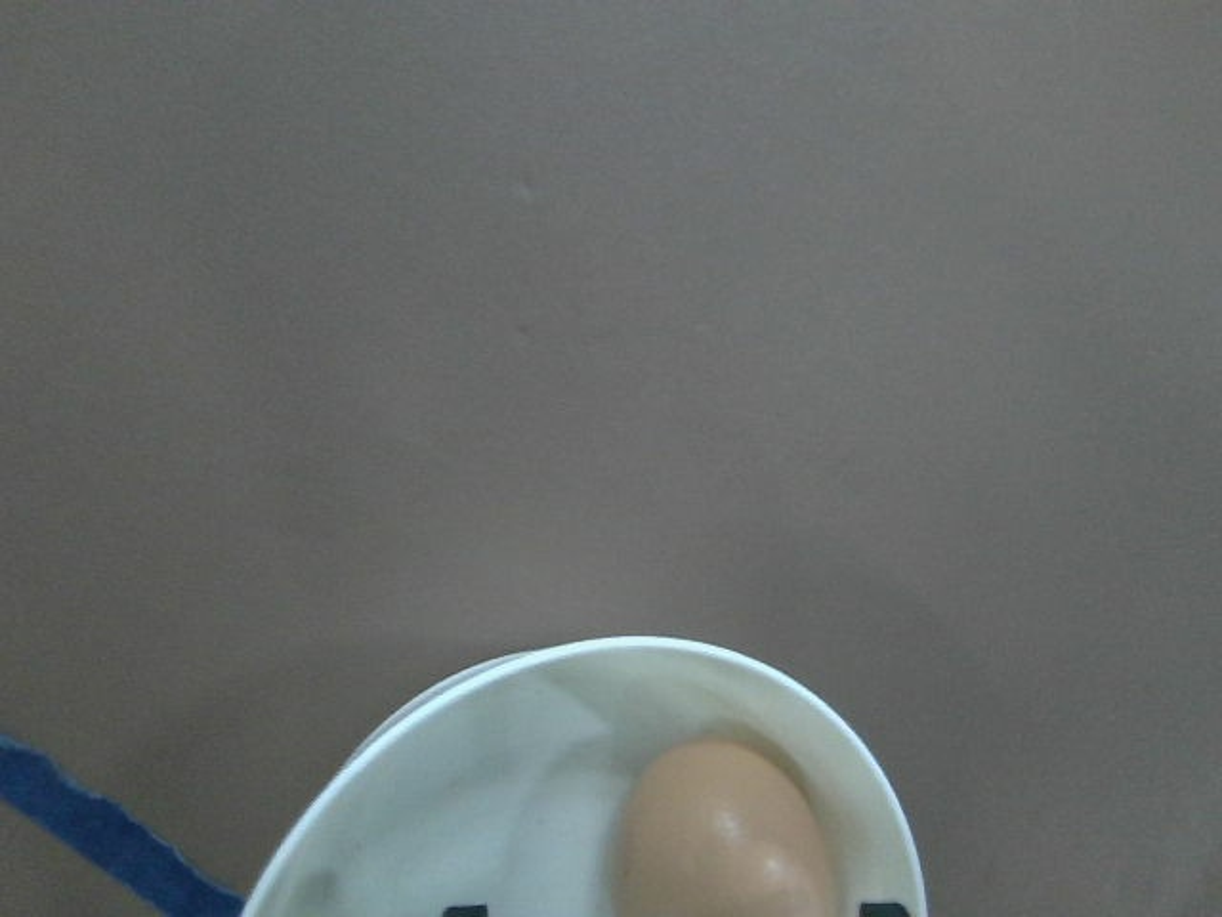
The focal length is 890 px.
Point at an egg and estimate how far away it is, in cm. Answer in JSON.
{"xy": [718, 831], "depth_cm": 16.3}
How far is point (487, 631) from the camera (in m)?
0.184
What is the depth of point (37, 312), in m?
0.157
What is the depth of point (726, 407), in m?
0.201
